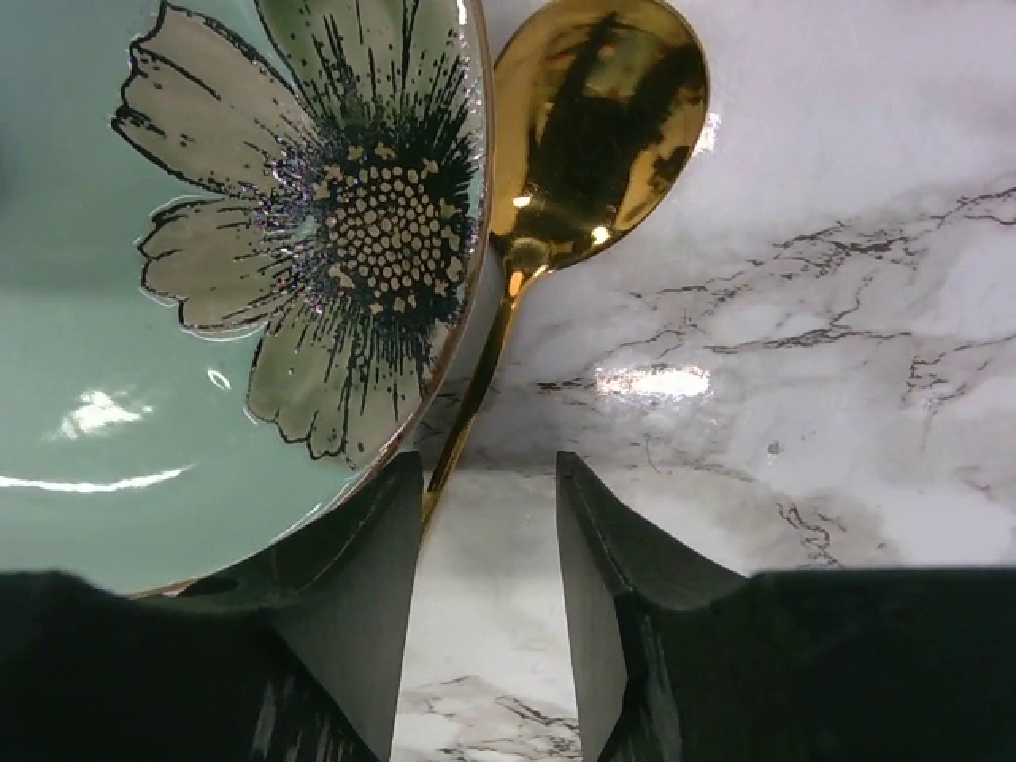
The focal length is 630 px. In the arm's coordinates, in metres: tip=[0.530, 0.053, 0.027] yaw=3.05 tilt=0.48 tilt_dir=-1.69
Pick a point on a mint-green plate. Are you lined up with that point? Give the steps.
Mint-green plate: at (245, 181)
Going straight down, the gripper lands at: (487, 452)
Gap right in the image ≈ -0.044 m
Gap up in the image ≈ 0.066 m
Image right, in the arm's axes = (cos(yaw), sin(yaw)) = (cos(3.05), sin(3.05)) = (-0.996, 0.091)
Image up, in the arm's axes = (-sin(yaw), cos(yaw)) = (-0.091, -0.996)
Move = gap right × image right + gap up × image up = -0.044 × (-0.996, 0.091) + 0.066 × (-0.091, -0.996) = (0.038, -0.070) m
Goal = tip + move = (0.530, 0.053) + (0.038, -0.070) = (0.568, -0.017) m
Distance to move = √(0.038² + (-0.070)²) = 0.080 m
Lined up (within 0.02 m)? 0.080 ≥ 0.02, so no
